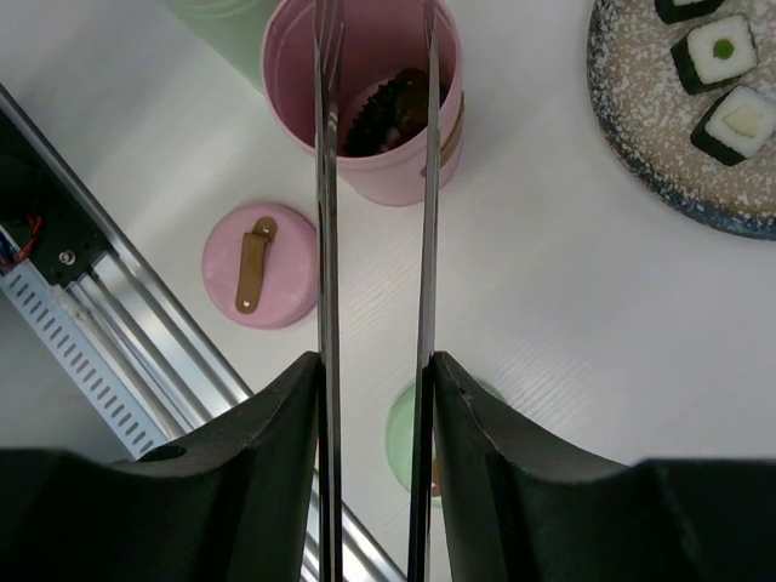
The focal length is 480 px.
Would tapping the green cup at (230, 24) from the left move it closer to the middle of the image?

yes

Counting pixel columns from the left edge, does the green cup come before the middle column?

yes

